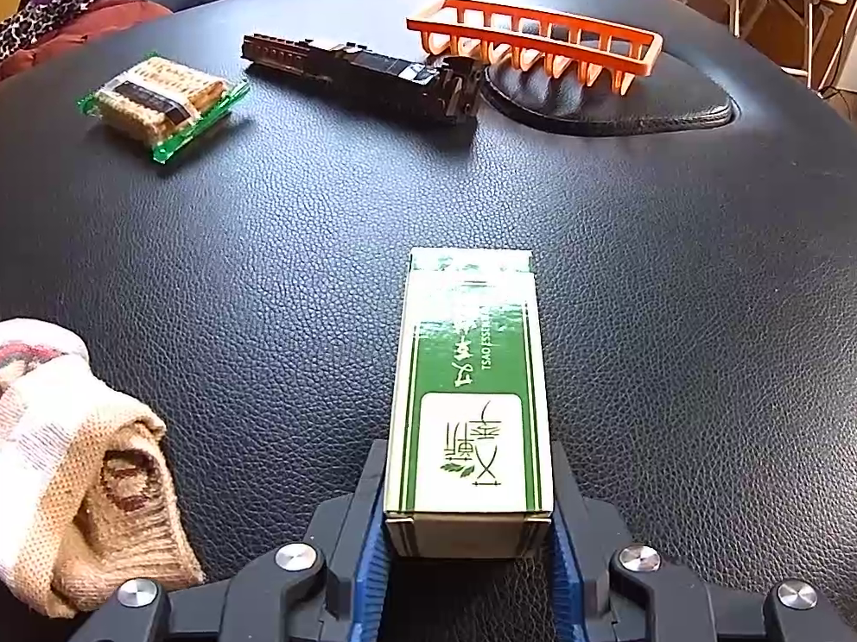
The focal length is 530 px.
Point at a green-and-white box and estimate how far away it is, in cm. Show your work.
Position in the image: (471, 395)
Edge pixels: (391, 402), (546, 402)
Size in pixels = 546 - 391 = 155 px
Physical size ≈ 3.1 cm
Distance = focal length · physical size / size in pixels = 530 · 3.1 / 155 = 10.6 cm
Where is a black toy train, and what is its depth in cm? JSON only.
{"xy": [363, 76], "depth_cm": 23.5}
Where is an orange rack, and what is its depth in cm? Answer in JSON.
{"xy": [536, 46], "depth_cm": 24.7}
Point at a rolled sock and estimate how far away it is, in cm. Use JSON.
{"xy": [43, 456], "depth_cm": 9.1}
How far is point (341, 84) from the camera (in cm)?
24.6
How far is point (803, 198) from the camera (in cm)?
22.2
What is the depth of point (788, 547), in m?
0.118
